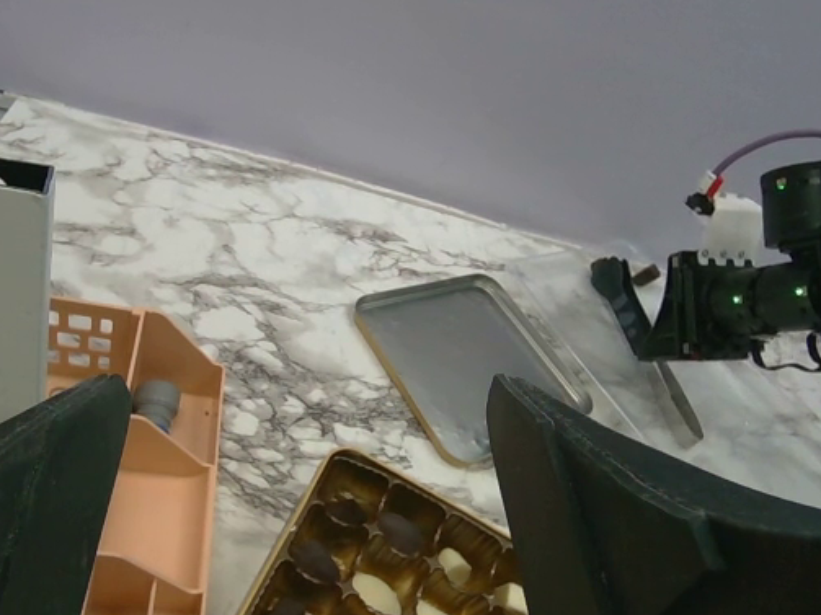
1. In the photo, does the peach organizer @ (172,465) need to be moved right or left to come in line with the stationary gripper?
Right.
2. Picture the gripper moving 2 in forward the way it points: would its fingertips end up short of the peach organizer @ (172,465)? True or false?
True.
